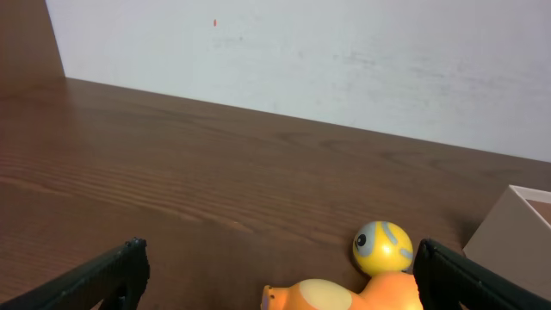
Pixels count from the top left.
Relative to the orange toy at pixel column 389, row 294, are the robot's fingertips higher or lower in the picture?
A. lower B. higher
B. higher

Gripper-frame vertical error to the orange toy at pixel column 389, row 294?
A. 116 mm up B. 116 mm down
B. 116 mm down

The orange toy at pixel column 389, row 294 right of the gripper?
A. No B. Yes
B. Yes

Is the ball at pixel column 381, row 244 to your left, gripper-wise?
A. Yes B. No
B. No

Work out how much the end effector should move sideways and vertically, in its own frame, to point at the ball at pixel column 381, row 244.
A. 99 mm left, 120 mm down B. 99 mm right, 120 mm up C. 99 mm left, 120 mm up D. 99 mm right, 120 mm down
D. 99 mm right, 120 mm down

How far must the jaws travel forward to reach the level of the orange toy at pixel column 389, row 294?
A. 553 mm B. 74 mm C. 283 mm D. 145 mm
B. 74 mm

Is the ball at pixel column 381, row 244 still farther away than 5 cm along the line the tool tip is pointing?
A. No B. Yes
B. Yes

